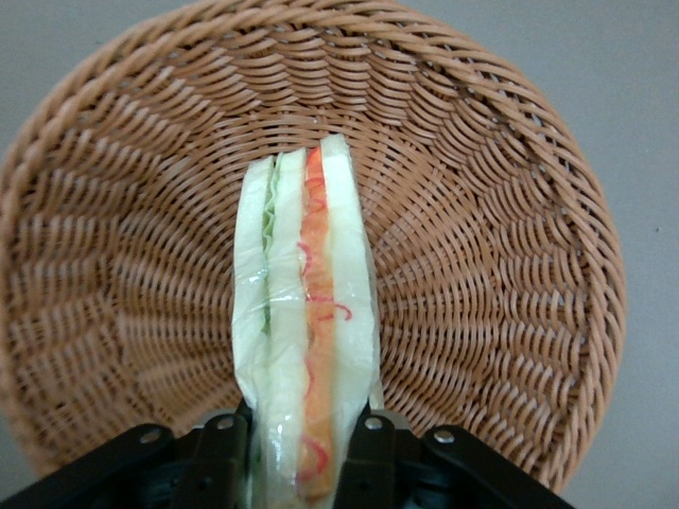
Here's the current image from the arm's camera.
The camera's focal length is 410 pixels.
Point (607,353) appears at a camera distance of 183 mm.
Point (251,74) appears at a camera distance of 186 mm.
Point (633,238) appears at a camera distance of 233 mm.
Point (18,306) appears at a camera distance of 193 mm.
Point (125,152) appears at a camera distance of 197 mm.
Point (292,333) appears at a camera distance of 138 mm.
